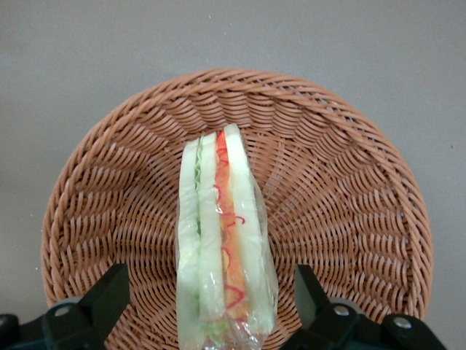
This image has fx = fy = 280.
Lining up with the upright sandwich located at [222, 233] — what's the left/right and up/down move for the gripper?
A. right 5 mm; down 21 mm
B. right 5 mm; up 21 mm
Answer: B. right 5 mm; up 21 mm
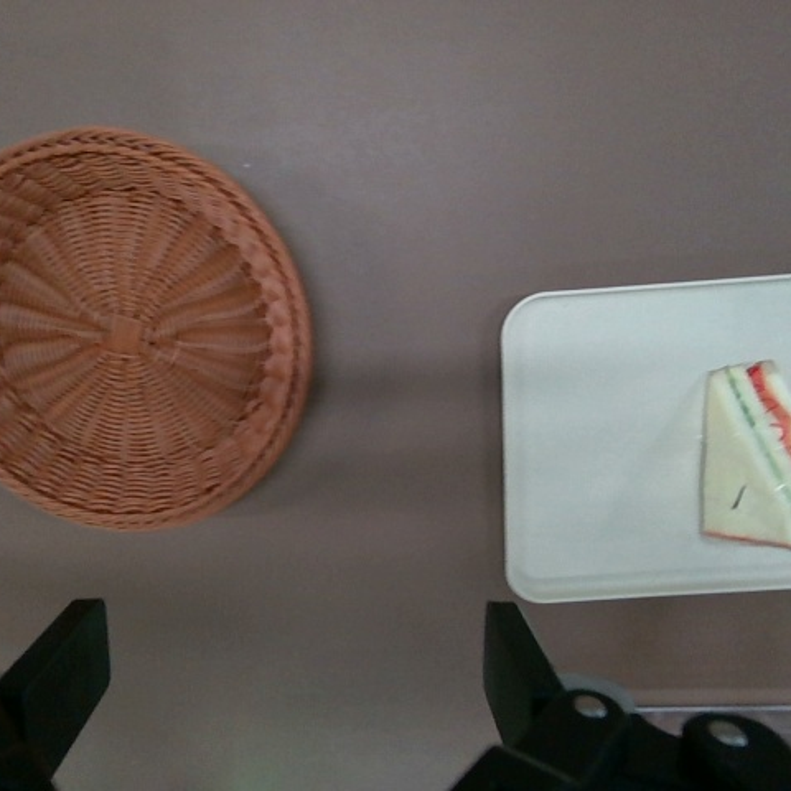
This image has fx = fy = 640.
Lining up with the basket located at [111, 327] — what's the left/right and up/down move for the gripper?
A. right 173 mm; down 56 mm
B. left 173 mm; down 56 mm
C. left 173 mm; up 56 mm
D. right 173 mm; up 56 mm
Answer: C. left 173 mm; up 56 mm
